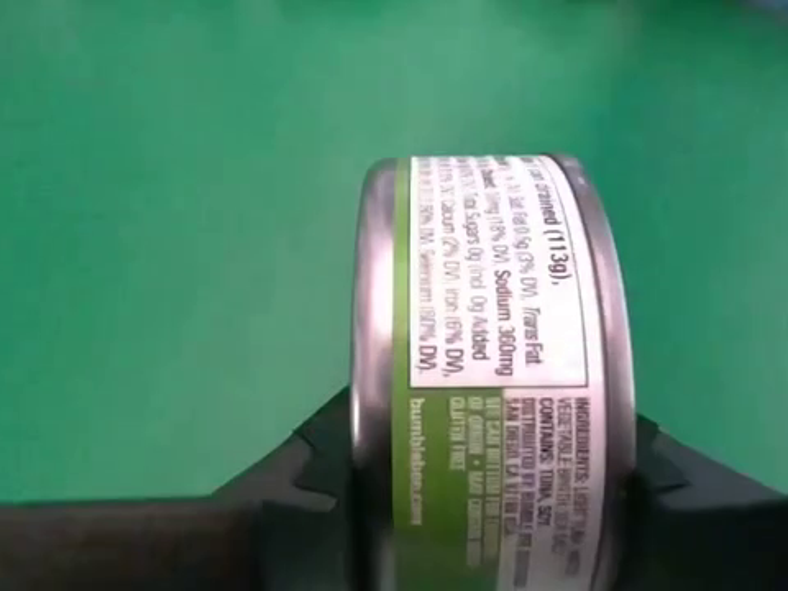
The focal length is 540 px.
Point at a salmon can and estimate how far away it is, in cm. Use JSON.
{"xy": [493, 363], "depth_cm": 5.8}
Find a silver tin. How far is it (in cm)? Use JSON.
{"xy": [376, 232], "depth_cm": 6.8}
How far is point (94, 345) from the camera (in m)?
0.139
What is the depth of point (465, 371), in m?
0.057
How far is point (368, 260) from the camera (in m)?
0.066
